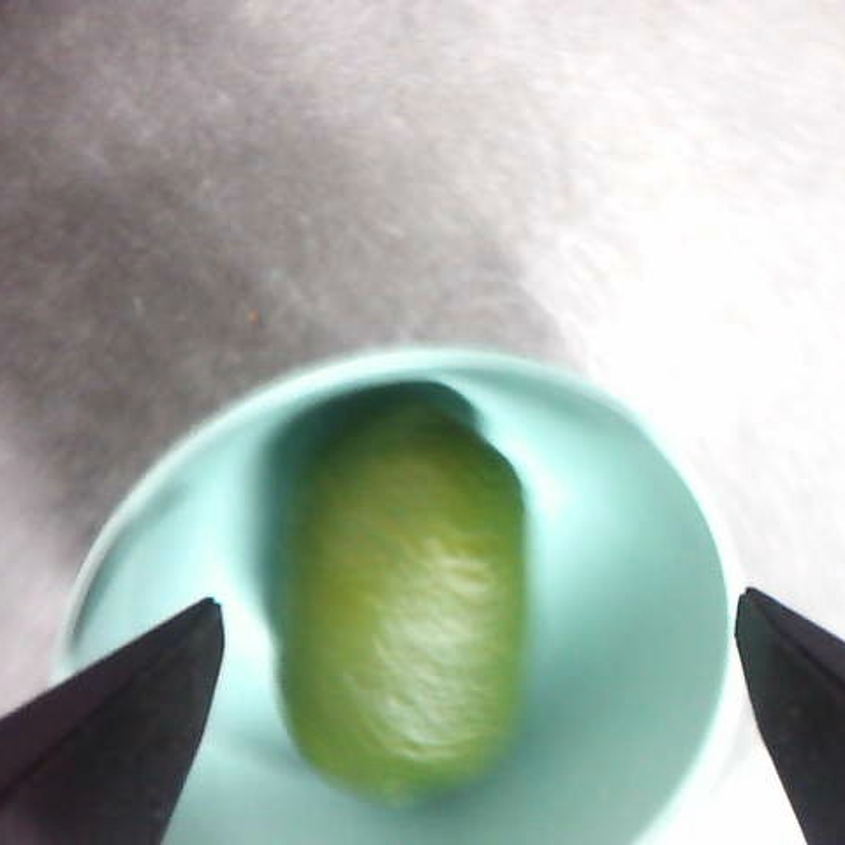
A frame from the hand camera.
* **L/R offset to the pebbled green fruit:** Left 0.016 m
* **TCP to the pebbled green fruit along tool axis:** 0.018 m
